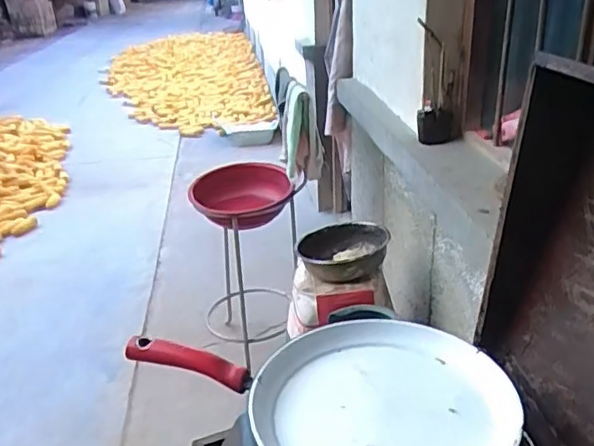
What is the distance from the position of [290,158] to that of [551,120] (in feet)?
3.85

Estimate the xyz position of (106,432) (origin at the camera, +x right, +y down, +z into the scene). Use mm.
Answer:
(-609, 672, 1925)

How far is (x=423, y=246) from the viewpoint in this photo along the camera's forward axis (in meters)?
1.45

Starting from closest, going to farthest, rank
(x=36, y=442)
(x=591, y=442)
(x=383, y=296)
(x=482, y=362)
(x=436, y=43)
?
(x=591, y=442) → (x=482, y=362) → (x=436, y=43) → (x=383, y=296) → (x=36, y=442)

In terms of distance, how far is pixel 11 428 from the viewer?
194.6 centimetres

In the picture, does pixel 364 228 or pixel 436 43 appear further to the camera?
pixel 364 228

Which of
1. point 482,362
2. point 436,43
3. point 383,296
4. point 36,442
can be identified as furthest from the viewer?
point 36,442

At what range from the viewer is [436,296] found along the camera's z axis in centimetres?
137.2

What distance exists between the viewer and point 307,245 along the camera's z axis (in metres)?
1.47

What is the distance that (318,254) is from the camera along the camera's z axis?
1.44 metres

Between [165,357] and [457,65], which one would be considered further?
[457,65]

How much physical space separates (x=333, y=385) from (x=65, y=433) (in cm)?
152.2

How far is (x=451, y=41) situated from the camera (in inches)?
50.98

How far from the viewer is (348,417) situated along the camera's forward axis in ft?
2.25

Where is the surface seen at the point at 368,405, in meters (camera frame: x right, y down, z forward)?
(0.086, 0.220, 0.700)

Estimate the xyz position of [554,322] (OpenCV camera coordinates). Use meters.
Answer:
(0.332, 0.128, 0.733)

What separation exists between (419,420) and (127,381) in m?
1.60

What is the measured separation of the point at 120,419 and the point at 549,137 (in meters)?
1.70

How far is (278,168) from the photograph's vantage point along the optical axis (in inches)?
79.98

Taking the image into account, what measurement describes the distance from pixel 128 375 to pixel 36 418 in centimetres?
30.9

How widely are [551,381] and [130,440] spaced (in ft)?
4.87

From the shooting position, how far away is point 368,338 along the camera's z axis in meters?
0.79

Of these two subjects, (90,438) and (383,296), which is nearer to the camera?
(383,296)
